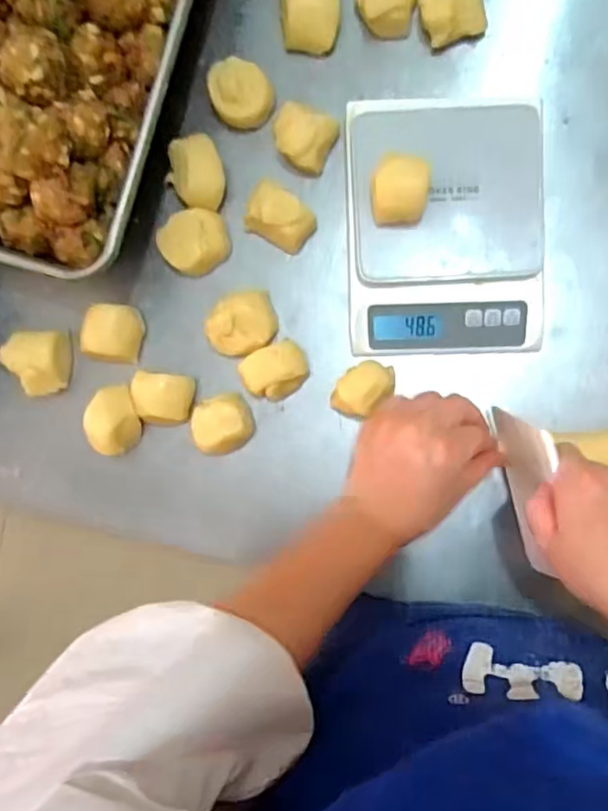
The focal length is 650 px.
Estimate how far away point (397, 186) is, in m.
0.454
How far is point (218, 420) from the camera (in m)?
0.499
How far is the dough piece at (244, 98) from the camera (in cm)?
49.9
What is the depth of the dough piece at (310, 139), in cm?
50.3
